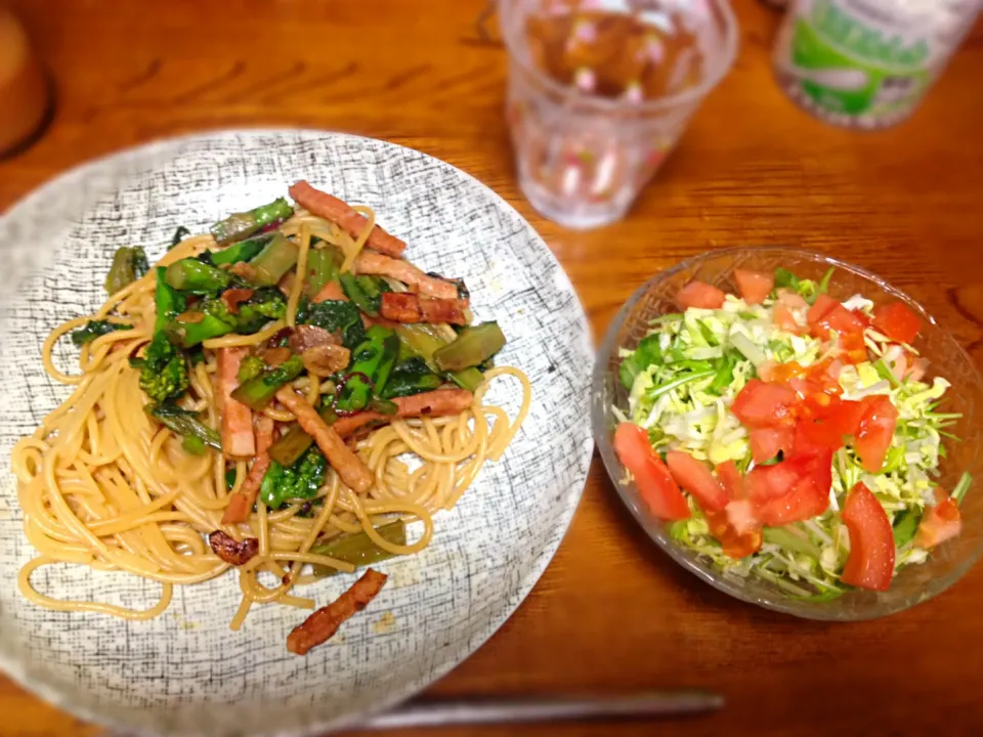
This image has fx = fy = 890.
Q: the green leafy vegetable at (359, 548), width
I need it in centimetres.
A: Side to side, the width of the green leafy vegetable at (359, 548) is about 1.3 centimeters.
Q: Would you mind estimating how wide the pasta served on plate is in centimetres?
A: The pasta served on plate has a width of 20.3 centimeters.
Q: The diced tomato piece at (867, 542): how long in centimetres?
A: The actual length of the diced tomato piece at (867, 542) is close to 3.8 centimeters.
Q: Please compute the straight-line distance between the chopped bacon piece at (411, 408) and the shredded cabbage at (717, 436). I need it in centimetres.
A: The straight-line distance between the chopped bacon piece at (411, 408) and the shredded cabbage at (717, 436) is 12.2 centimeters.
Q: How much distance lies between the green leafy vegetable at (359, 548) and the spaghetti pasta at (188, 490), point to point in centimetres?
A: The straight-line distance between the green leafy vegetable at (359, 548) and the spaghetti pasta at (188, 490) is 7.2 centimeters.
